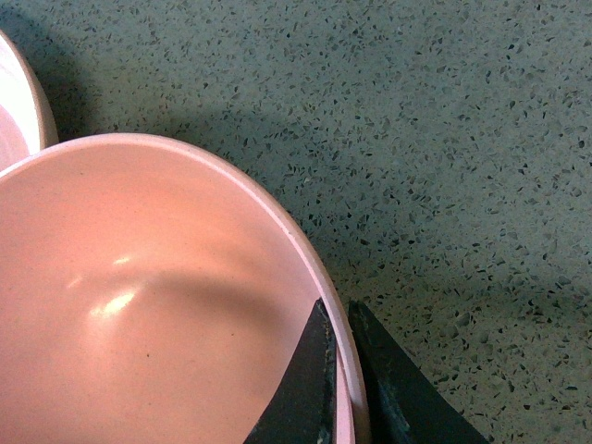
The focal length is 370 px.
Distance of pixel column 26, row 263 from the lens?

12 cm

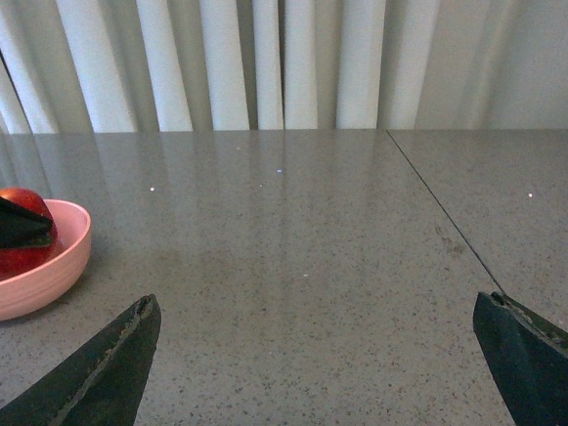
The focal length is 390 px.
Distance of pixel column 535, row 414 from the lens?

8 cm

